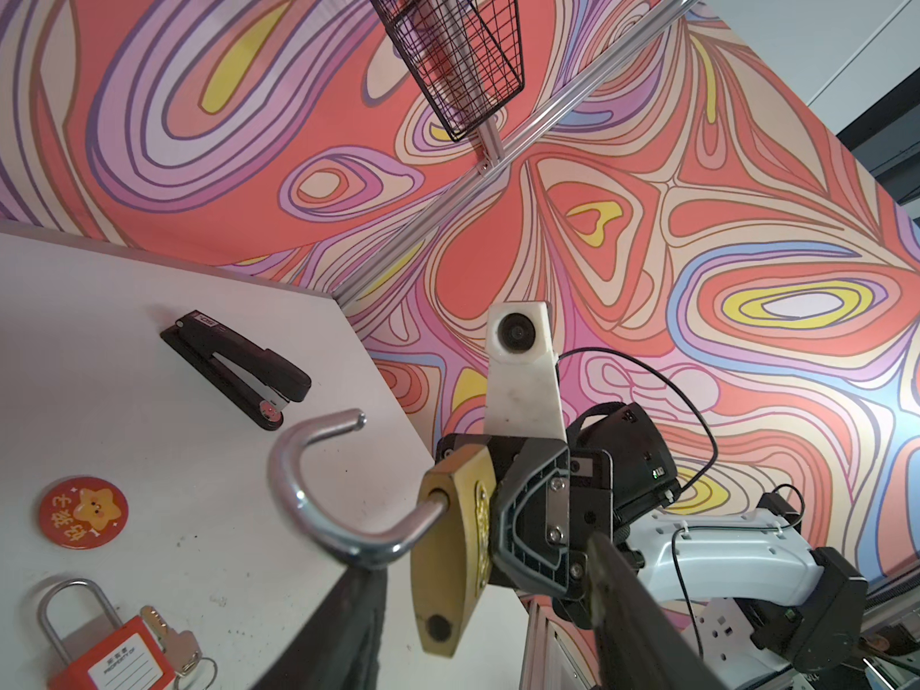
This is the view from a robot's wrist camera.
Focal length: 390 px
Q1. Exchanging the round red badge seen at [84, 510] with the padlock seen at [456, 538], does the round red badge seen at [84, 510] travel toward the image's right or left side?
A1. Right

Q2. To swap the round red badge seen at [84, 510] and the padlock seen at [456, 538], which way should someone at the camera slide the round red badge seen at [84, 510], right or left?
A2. Right

